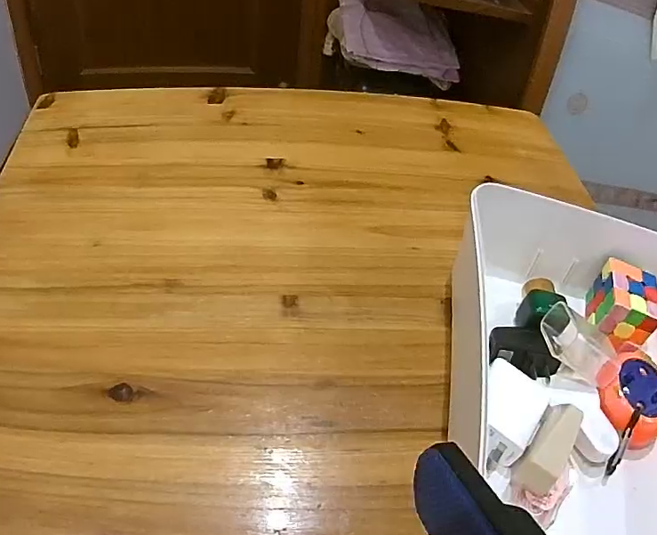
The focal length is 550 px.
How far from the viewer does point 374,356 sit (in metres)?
0.421

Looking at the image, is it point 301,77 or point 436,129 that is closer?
point 436,129

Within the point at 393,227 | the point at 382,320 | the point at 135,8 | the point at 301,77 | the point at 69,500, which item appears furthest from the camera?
the point at 301,77

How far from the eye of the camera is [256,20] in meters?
1.475

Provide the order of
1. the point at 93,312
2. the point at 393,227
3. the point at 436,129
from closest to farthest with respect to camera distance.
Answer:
the point at 93,312 < the point at 393,227 < the point at 436,129

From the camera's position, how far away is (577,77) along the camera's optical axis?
3.214ft

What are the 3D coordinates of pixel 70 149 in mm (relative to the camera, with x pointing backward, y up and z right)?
(-537, 132, -274)

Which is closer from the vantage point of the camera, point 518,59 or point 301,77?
point 518,59

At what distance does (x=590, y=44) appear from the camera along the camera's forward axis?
3.032 ft

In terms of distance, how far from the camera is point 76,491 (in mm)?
309

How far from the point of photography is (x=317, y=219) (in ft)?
1.679

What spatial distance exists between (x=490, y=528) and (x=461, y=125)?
2.098 ft

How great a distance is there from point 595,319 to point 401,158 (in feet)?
0.884

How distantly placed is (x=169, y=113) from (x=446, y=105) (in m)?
0.356

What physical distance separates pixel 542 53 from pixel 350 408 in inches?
32.56

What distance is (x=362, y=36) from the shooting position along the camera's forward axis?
3.972 ft

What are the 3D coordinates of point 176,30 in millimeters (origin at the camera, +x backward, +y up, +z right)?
(-1460, 704, -414)

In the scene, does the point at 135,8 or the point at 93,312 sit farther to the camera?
the point at 135,8

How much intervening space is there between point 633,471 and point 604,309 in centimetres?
13.9

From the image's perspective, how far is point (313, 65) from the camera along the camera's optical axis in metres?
1.581

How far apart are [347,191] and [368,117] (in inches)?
5.94

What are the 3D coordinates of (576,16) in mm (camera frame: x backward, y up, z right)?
(-880, 461, 492)

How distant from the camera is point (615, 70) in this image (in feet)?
3.170
